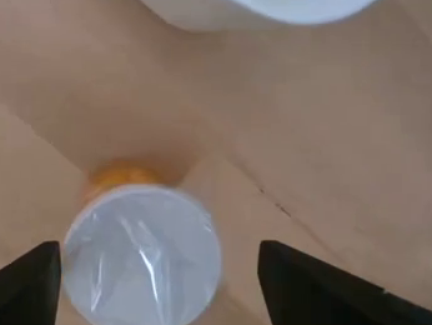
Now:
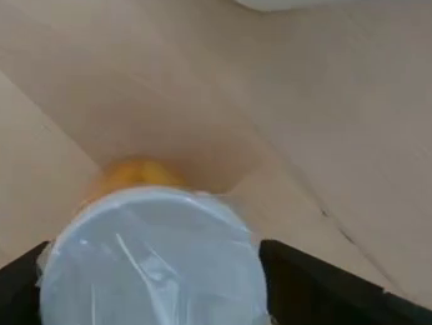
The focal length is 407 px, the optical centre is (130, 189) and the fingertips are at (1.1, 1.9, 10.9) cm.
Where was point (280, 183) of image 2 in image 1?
[225, 168]
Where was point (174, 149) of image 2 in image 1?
[138, 148]
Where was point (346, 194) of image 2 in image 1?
[278, 174]
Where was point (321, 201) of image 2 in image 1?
[259, 182]
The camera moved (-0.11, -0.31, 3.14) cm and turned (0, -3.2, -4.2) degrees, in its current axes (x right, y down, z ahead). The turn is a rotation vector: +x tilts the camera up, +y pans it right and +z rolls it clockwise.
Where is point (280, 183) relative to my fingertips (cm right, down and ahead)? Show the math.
Same point in image 1: (225, 168)
Lens distortion: small
Without the rotation = (225, 168) rotated by (0, 3.2, 4.2) degrees = (251, 176)
Shift in x = 251 − 280 = -29 px
Pixels from centre = 251 − 130 = 121 px
Depth = (focal length × move right − pixels from centre × move ahead) ÷ shift = (407 × (-0.11) − 121 × 3.14) ÷ (-29) = (-44.77 − 379.94) ÷ (-29) = -424.71 ÷ (-29) = 14.6 cm
Right of the camera = (x − centre x) × depth ÷ focal length = (280 − 130) × 14.6 ÷ 407 = 5.4 cm
Down from the camera = (y − centre y) × depth ÷ focal length = (183 − 189) × 14.6 ÷ 407 = -0.2 cm
From the fingertips = (right, down, depth) − fingertips = (5.4, -0.2, 14.6) − (1.1, 1.9, 10.9) = (4.3, -2.1, 3.7) cm
Is that point where the fingertips would close? no
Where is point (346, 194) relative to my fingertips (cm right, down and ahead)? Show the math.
Same point in image 1: (278, 174)
Lens distortion: small
Without the rotation = (278, 174) rotated by (0, 3.2, 4.2) degrees = (305, 186)
Shift in x = 305 − 346 = -41 px
Pixels from centre = 305 − 130 = 175 px
Depth = (focal length × move right − pixels from centre × move ahead) ÷ shift = (407 × (-0.11) − 175 × 3.14) ÷ (-41) = (-44.77 − 549.5) ÷ (-41) = -594.27 ÷ (-41) = 14.5 cm
Right of the camera = (x − centre x) × depth ÷ focal length = (346 − 130) × 14.5 ÷ 407 = 7.7 cm
Down from the camera = (y − centre y) × depth ÷ focal length = (194 − 189) × 14.5 ÷ 407 = 0.2 cm
From the fingertips = (right, down, depth) − fingertips = (7.7, 0.2, 14.5) − (1.1, 1.9, 10.9) = (6.6, -1.7, 3.6) cm
Is that point where the fingertips would close? no
